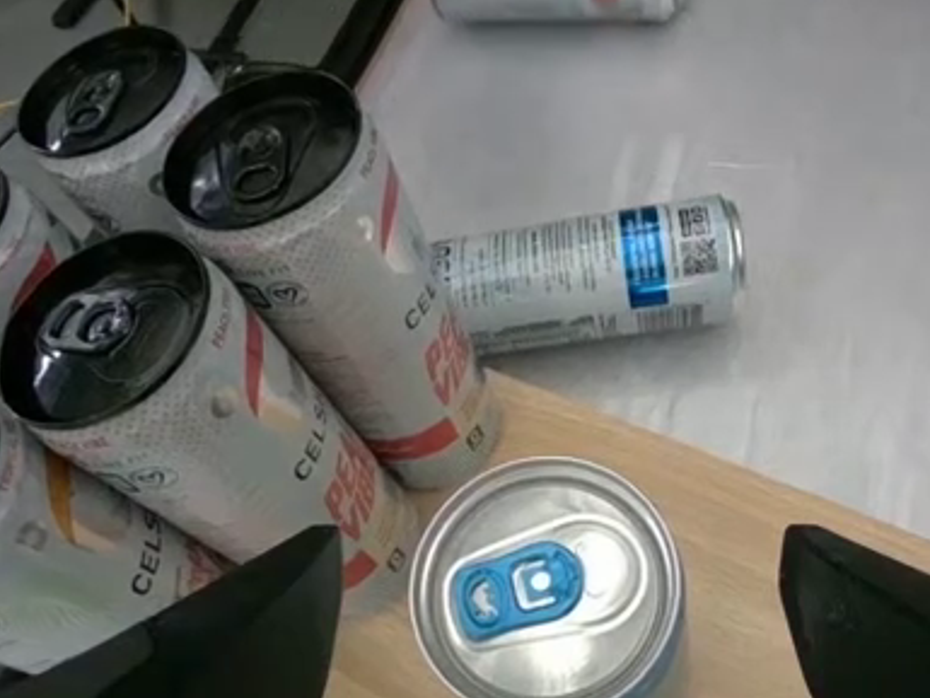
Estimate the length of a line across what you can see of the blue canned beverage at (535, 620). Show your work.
Physical size ≈ 4.9 cm
Endpoints: (414, 625), (684, 614)
Size in the image = sqrt((684 - 414)^2 + (625 - 614)^2) = 270 px
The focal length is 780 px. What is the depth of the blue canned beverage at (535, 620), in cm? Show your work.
Depth = focal length * physical size / size in the image = 780 * 4.9 / 270 = 14.2 cm
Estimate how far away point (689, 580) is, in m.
0.27
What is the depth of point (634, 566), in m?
0.14
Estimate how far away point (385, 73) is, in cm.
53.1
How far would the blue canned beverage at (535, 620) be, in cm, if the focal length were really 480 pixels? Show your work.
Depth = focal length * physical size / size in the image = 480 * 4.9 / 270 = 8.7 cm
